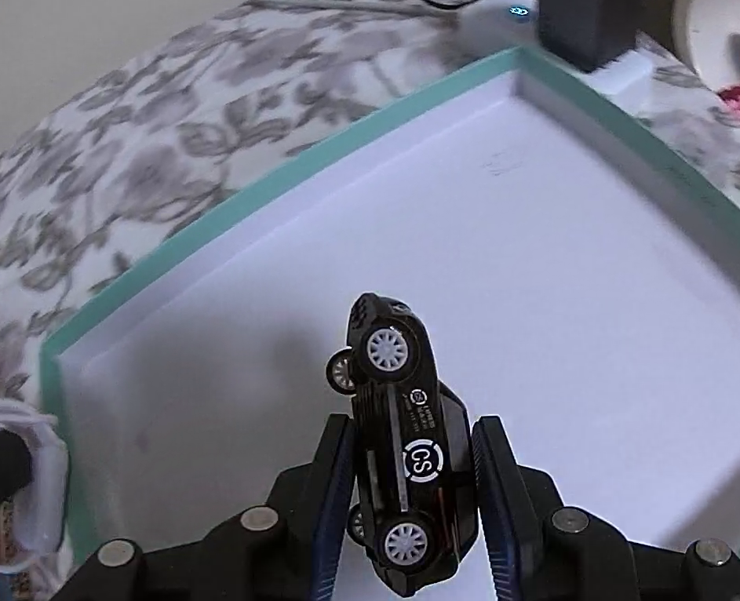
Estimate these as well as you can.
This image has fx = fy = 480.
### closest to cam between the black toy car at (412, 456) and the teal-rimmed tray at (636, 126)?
black toy car

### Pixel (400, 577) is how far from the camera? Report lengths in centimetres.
9.7

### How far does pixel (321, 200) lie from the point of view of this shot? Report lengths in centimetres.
23.3

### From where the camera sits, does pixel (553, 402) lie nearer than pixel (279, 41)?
yes

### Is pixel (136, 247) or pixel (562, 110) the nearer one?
pixel (562, 110)

